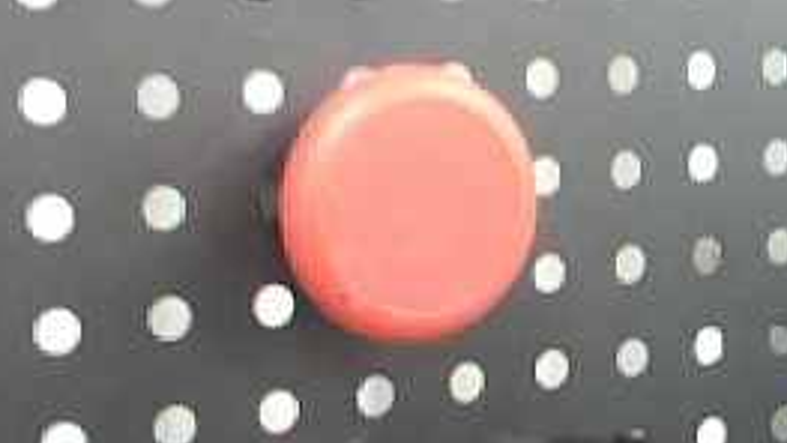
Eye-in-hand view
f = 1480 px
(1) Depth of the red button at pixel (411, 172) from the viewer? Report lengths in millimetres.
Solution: 212 millimetres.
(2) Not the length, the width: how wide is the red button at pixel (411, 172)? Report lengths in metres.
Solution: 0.037 metres.
